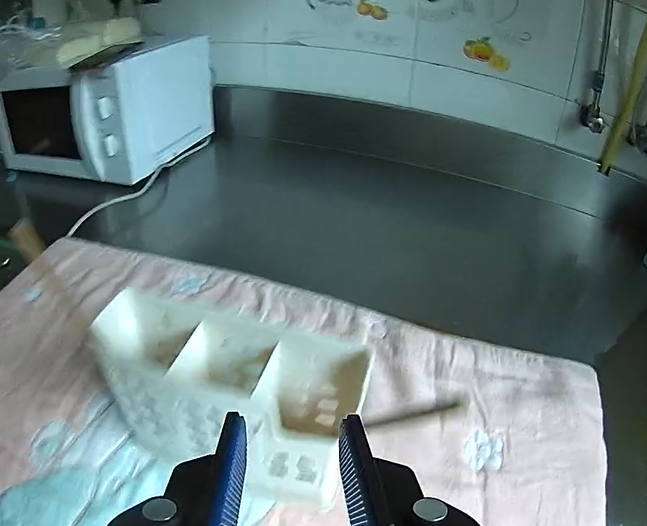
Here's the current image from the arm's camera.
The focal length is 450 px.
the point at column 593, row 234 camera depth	31.7 in.
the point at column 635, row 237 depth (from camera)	32.5 in.
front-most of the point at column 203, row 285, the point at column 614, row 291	The point at column 203, row 285.
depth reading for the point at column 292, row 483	12.2 in.
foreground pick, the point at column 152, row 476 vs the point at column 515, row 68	The point at column 152, row 476.
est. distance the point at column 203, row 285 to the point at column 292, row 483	12.2 in.
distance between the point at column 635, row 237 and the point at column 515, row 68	17.7 in.
